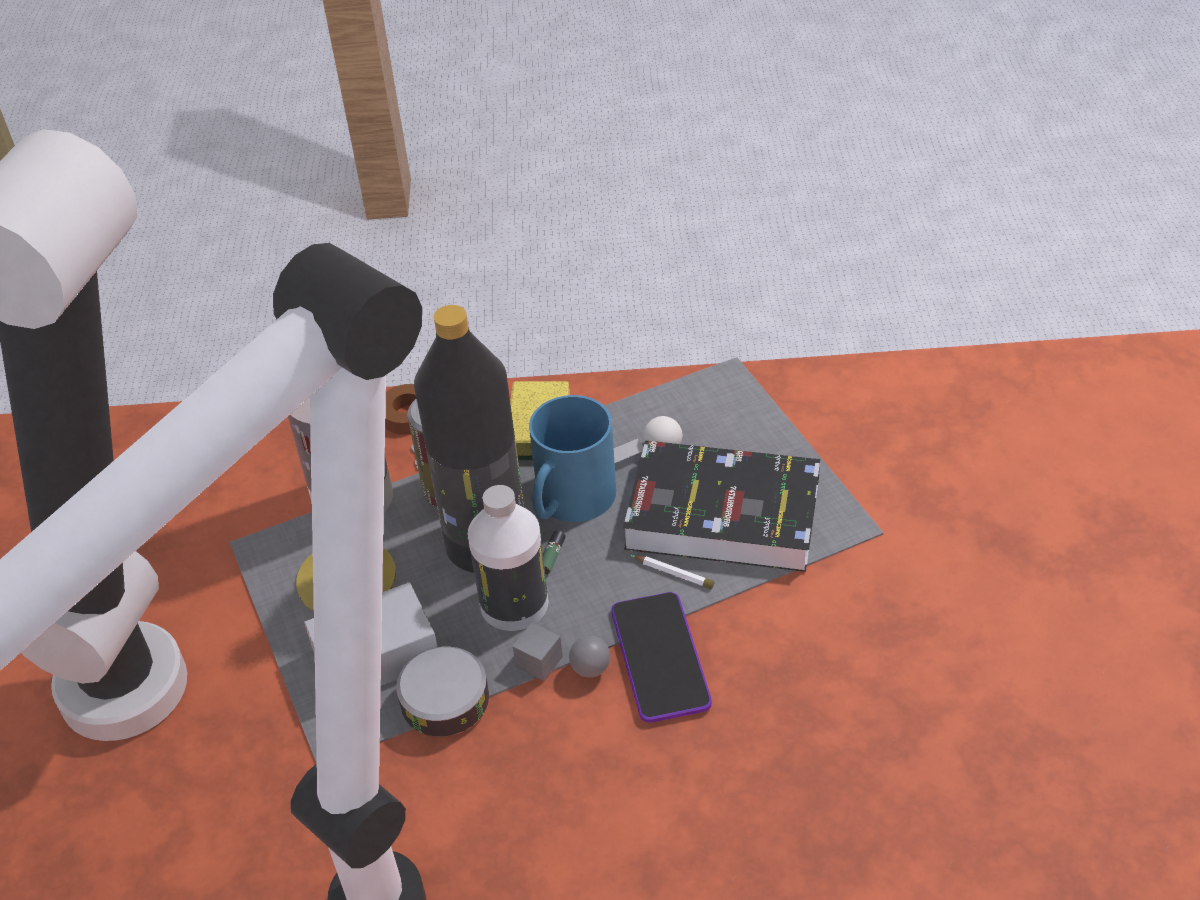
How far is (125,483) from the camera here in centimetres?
83.3

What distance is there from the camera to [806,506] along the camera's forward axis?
1.515m

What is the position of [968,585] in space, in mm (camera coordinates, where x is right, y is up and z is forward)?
(371, -137, 1479)

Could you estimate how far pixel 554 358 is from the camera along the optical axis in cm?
295.9

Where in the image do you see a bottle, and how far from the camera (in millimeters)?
(464, 427), 1369 millimeters

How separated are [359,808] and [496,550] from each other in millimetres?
334

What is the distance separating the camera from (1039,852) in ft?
4.163

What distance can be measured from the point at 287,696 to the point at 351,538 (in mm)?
520

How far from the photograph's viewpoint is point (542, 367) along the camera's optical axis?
2.942 m

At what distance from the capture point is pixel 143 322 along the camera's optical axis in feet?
10.194

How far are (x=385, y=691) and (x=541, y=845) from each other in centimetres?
23.0

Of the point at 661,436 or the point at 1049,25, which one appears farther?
the point at 1049,25

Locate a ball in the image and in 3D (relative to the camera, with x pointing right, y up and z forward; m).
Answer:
(663, 430), at (0.069, 0.021, 1.597)

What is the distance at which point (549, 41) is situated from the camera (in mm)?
3838

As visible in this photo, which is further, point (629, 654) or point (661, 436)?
point (661, 436)

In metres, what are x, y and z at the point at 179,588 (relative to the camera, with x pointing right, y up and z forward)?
(-0.438, -0.144, 1.530)

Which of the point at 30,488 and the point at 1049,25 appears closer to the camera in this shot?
the point at 30,488

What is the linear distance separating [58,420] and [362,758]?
1.120ft

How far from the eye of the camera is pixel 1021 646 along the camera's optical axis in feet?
4.668
